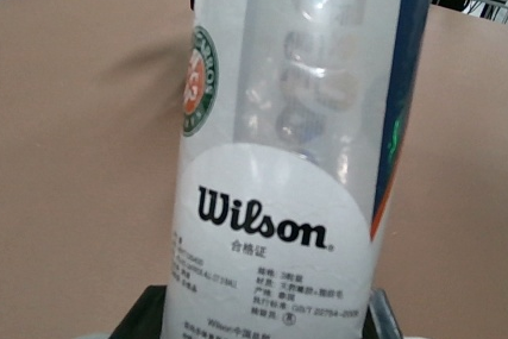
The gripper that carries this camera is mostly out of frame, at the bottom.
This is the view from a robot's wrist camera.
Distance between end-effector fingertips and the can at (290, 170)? It measures 8.0 cm.
